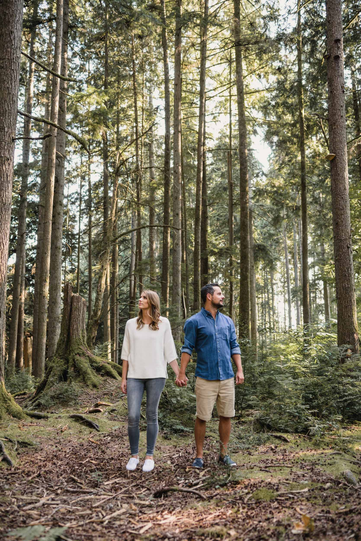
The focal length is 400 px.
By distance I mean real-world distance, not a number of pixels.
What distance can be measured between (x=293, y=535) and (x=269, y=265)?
22.8 m

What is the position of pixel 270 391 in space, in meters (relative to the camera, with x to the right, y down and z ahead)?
(1.70, 2.27, 7.52)

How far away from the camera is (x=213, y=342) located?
16.2 ft

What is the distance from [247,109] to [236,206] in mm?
6073

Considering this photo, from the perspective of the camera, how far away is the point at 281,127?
18.5 metres

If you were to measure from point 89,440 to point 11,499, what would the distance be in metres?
2.16

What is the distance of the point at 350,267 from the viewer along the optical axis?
28.2ft

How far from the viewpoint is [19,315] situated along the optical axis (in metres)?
21.4

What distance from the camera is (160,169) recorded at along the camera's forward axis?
690 inches

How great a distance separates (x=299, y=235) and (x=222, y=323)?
38.8 meters

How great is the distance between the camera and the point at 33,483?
13.5 ft

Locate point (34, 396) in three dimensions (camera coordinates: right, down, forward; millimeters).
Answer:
(-2992, 2595, 8180)

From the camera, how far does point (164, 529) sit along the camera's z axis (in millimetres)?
3143

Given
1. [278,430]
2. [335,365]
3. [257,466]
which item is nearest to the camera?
[257,466]

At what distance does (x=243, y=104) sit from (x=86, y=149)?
8.83m

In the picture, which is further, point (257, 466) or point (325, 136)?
point (325, 136)

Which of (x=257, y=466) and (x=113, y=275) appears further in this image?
(x=113, y=275)

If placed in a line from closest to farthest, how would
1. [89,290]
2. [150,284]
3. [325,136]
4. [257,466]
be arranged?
[257,466] → [325,136] → [150,284] → [89,290]

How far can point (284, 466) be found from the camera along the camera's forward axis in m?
4.53

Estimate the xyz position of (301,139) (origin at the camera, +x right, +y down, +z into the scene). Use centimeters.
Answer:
(504, -546, 1666)

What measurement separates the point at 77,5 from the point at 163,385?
53.7 ft

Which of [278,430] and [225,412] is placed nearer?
[225,412]

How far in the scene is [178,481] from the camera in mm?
4285
